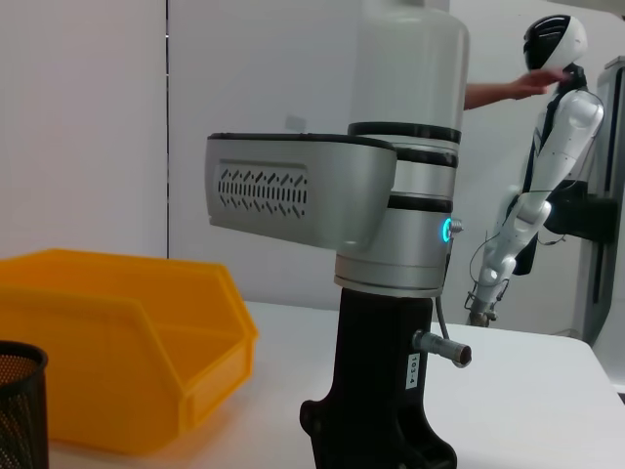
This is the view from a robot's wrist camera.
* **deeper object, the spot at pixel (112, 368) vs the spot at pixel (611, 153):** The spot at pixel (611, 153).
* **camera depth of the spot at pixel (526, 47):** 196.1 centimetres.
* **distance camera to the spot at pixel (343, 101):** 82.9 centimetres.
* **depth offset the spot at pixel (58, 119) relative to the spot at pixel (54, 423):** 21.2 centimetres.
* **the spot at pixel (479, 119) observed depth:** 250.9 centimetres.
* **dist the spot at pixel (112, 368) to the spot at pixel (54, 423):** 7.6 centimetres.
